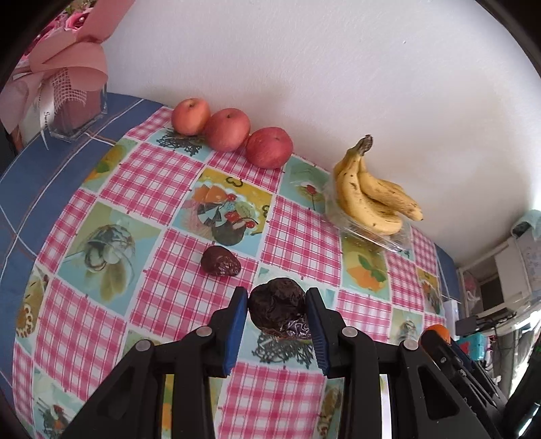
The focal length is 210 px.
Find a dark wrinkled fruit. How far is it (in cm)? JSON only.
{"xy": [218, 261], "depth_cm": 21.4}
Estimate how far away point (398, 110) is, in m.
0.278
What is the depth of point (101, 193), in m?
0.211
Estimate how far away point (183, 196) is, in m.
0.258
